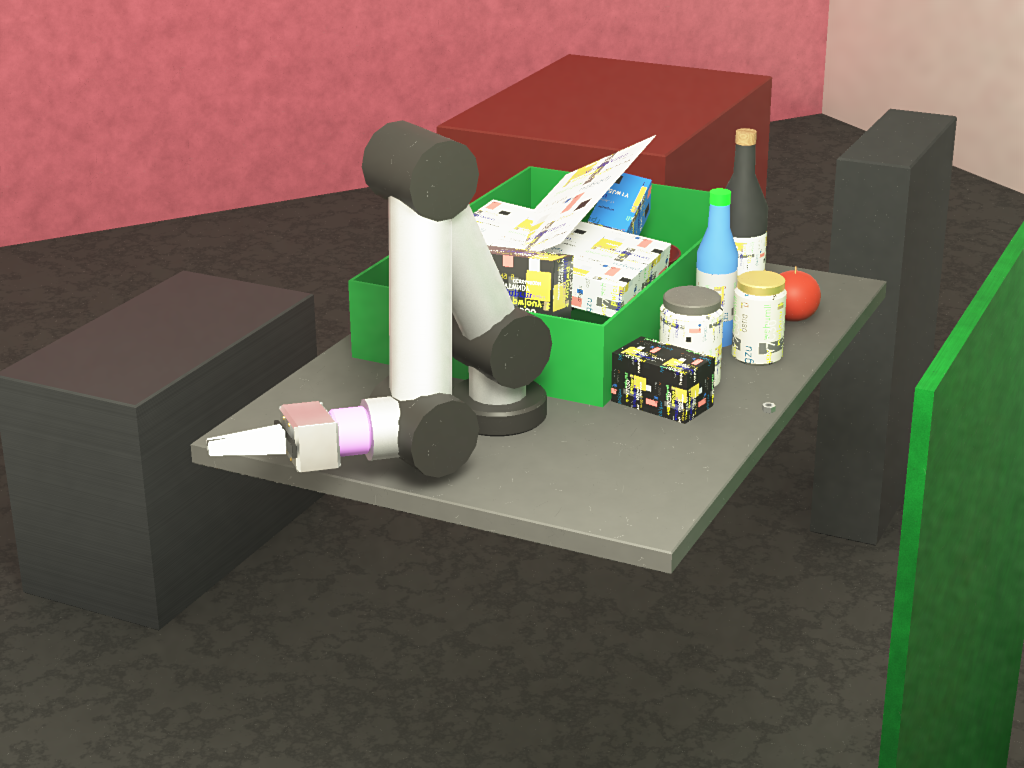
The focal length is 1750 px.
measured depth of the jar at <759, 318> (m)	2.49
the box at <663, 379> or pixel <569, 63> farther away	pixel <569, 63>
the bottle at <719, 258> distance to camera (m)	2.53
